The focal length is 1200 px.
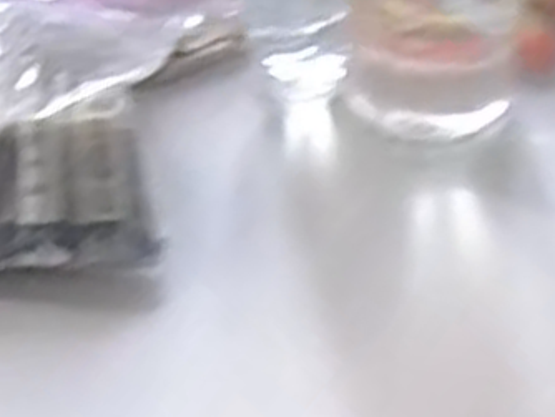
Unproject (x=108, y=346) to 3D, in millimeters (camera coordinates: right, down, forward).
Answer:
(-96, 79, 695)

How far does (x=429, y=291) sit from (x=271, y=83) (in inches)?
7.16

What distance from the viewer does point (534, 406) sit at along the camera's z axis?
0.667 meters

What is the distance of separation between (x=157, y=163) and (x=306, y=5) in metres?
0.145

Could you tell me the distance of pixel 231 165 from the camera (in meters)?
0.755

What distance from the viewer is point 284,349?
69.4 cm

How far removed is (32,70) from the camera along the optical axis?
2.262ft

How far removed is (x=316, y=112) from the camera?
30.57 inches

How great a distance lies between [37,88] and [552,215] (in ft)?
1.045

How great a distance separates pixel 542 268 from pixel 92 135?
0.276 meters

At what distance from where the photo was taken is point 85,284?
2.309 ft

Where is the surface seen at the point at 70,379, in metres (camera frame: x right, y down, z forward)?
(-0.116, 0.096, 0.685)

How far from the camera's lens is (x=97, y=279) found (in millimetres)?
704

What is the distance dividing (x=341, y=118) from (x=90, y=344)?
21.3 centimetres

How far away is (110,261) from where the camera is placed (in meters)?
0.704

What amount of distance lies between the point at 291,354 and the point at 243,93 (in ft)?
0.617

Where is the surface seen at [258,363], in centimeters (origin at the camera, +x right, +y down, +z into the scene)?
(-1.1, 8.8, 68.7)

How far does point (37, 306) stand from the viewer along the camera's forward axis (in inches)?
27.59
